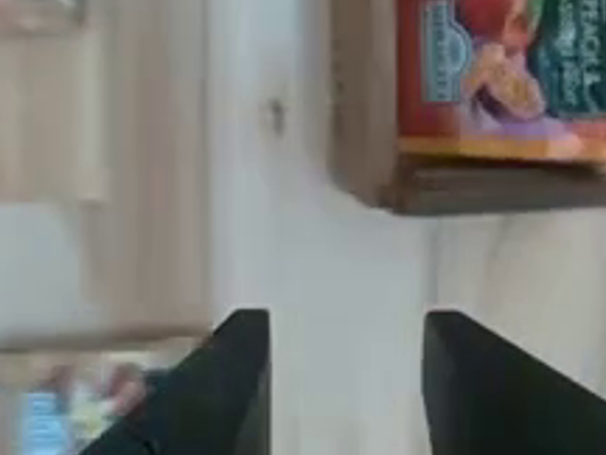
Question: Which is the closer of the two, the spot at pixel x=315, y=301 or the sachet @ x=540, y=46?
Answer: the sachet @ x=540, y=46

